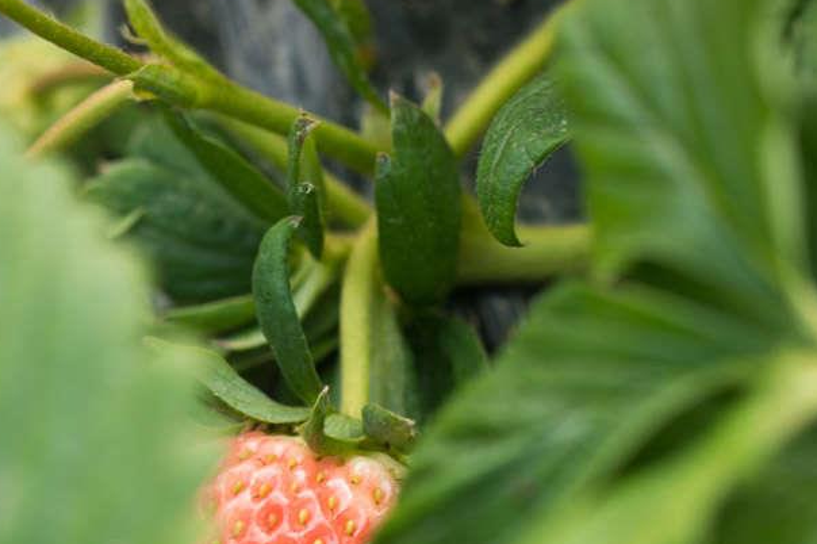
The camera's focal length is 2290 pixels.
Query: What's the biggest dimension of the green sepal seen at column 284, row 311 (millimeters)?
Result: 17 millimeters.
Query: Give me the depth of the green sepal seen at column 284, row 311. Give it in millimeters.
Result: 226 millimeters.
